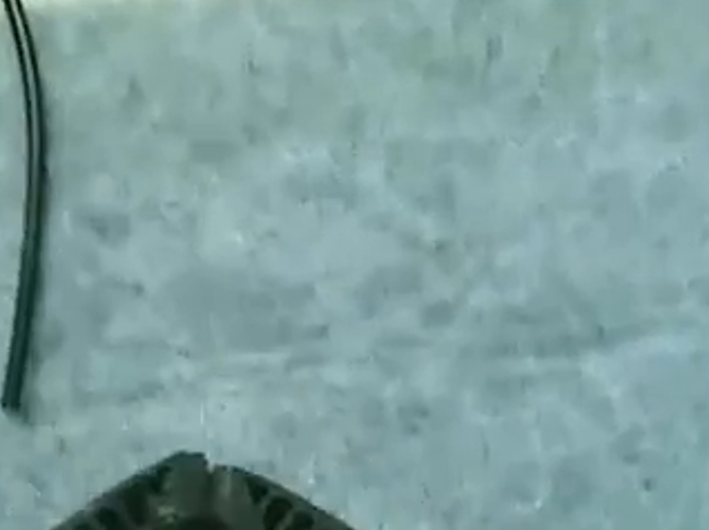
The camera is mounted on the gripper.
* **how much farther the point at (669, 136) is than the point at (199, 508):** 0.088 m
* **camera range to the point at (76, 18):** 0.196 m
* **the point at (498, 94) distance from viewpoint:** 0.194 m
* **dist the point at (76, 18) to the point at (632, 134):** 0.109 m
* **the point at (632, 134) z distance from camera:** 0.193 m
